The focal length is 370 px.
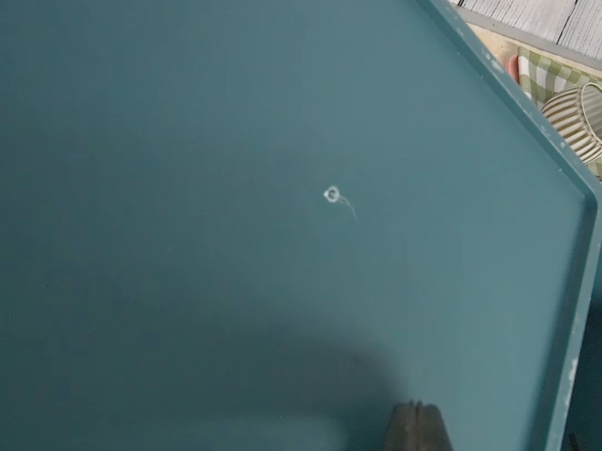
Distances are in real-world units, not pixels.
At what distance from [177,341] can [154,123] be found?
41mm

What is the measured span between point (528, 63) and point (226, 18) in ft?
1.788

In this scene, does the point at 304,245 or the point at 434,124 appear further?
the point at 434,124

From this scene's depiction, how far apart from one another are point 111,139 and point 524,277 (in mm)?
122

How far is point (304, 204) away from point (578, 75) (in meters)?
0.645

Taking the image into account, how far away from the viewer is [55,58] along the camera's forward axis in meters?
0.083

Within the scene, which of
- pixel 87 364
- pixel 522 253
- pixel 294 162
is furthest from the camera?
pixel 522 253

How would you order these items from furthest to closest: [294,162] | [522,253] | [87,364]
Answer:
[522,253] > [294,162] > [87,364]

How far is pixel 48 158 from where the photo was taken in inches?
3.14

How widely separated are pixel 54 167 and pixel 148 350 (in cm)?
3.5

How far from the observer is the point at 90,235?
0.079 meters

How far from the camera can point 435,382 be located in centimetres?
9.6

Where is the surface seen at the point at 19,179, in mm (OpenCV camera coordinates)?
(-46, -8, 78)

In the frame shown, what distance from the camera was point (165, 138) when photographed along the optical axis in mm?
87

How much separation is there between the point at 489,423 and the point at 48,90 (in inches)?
5.02

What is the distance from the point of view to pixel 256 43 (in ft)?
0.322

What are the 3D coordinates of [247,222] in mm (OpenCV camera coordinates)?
(-11, -1, 89)

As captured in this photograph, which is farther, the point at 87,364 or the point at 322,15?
the point at 322,15

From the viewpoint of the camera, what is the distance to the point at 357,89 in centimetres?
10.7

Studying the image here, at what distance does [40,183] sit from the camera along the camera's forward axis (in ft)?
0.259

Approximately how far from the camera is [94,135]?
83 mm

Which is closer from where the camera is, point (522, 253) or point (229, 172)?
point (229, 172)

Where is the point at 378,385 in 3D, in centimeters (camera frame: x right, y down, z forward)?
(1.9, 3.6, 9.1)
